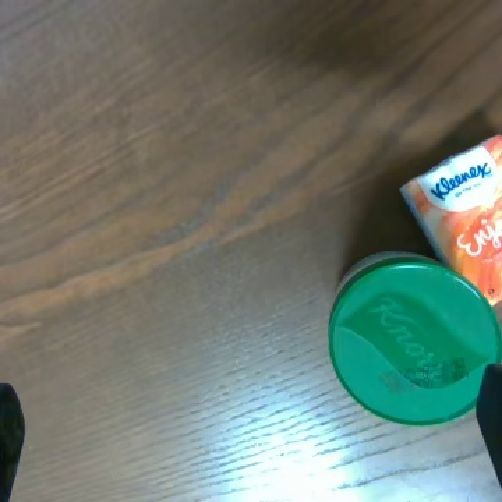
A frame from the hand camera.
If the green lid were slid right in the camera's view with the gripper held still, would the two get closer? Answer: no
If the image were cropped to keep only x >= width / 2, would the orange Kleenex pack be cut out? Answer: no
